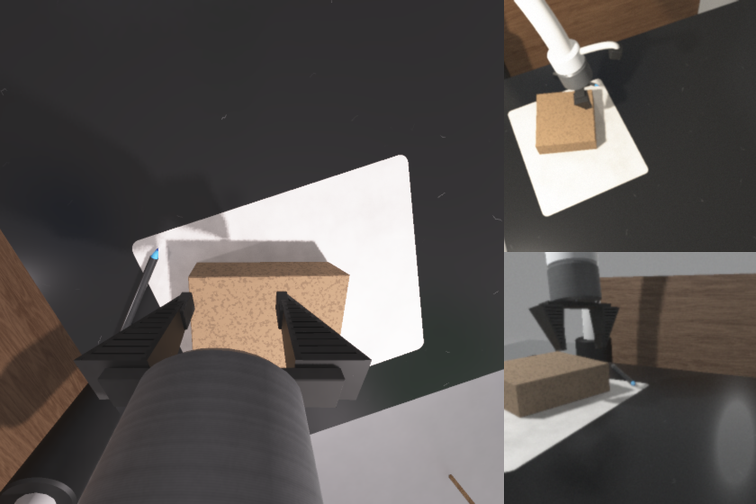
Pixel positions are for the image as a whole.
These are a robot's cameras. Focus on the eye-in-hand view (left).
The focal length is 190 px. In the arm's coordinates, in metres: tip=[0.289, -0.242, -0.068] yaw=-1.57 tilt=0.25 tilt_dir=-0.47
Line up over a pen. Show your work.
Pen: pixel (141, 290)
Where the gripper would land: (234, 286)
Gap right in the picture: about -0.098 m
Gap up in the picture: about -0.014 m
Picture right, in the arm's axes = (cos(yaw), sin(yaw)) = (cos(-1.57), sin(-1.57)) = (0.001, -1.000)
Picture up, in the arm's axes = (-sin(yaw), cos(yaw)) = (1.000, 0.001)
Move = gap right * picture right + gap up * picture up = -0.098 * (0.001, -1.000) + (-0.014) * (1.000, 0.001) = (-0.014, 0.098) m
Target = tip + move = (0.289, -0.242) + (-0.014, 0.098) = (0.275, -0.144) m
Length of the move = sqrt((-0.014)^2 + 0.098^2) = 0.099 m
Lined up to begin with (within 0.02 m)? 0.099 >= 0.02, so no
